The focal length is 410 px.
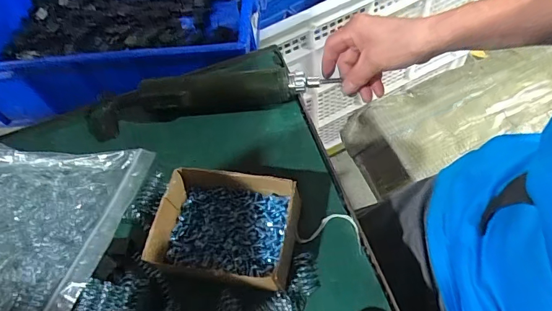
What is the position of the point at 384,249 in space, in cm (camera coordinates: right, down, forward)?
(12.1, 10.5, 45.8)

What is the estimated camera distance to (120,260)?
39.7 cm

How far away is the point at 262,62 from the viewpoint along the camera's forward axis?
54.5cm

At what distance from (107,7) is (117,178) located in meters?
0.39

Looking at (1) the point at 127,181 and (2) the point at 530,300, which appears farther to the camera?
(1) the point at 127,181

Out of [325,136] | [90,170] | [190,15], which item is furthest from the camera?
[325,136]

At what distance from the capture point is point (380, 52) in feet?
1.40

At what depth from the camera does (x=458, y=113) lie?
24.82 inches

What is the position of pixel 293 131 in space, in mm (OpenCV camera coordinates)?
(21, -28, 483)

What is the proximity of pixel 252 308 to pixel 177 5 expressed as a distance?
54.8cm

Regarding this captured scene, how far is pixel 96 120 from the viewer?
19.55 inches

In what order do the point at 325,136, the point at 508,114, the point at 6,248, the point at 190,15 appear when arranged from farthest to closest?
1. the point at 325,136
2. the point at 190,15
3. the point at 508,114
4. the point at 6,248

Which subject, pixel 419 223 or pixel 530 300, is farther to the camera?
pixel 419 223

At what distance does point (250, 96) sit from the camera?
484 millimetres

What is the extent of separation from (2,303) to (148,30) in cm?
45.8

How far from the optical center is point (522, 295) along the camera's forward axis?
1.097ft

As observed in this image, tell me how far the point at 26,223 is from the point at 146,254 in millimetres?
129

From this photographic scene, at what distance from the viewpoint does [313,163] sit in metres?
0.46

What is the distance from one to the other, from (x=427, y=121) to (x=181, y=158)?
0.39 metres

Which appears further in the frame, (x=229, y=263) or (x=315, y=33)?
(x=315, y=33)

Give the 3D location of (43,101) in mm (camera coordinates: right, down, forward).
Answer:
(-323, -75, 570)

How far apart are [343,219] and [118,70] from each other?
1.130 feet

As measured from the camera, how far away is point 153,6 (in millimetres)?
705
